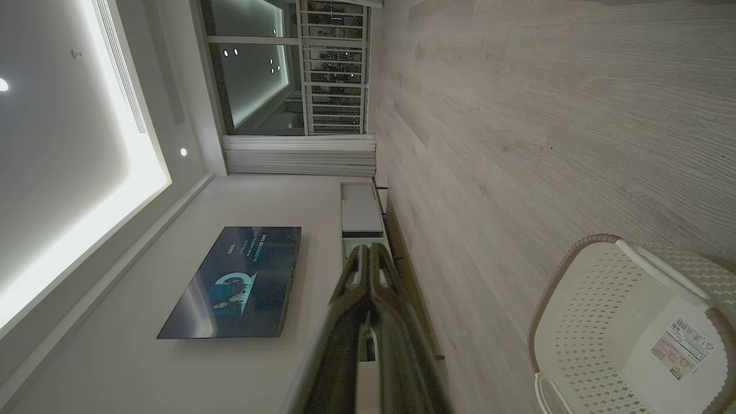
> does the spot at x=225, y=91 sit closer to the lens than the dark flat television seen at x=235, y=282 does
No
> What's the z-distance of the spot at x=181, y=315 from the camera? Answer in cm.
189.4
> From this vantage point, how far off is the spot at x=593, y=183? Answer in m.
0.570
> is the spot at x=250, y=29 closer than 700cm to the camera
Yes
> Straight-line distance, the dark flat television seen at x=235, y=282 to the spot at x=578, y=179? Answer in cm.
219.9
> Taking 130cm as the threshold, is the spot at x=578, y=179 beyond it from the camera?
No
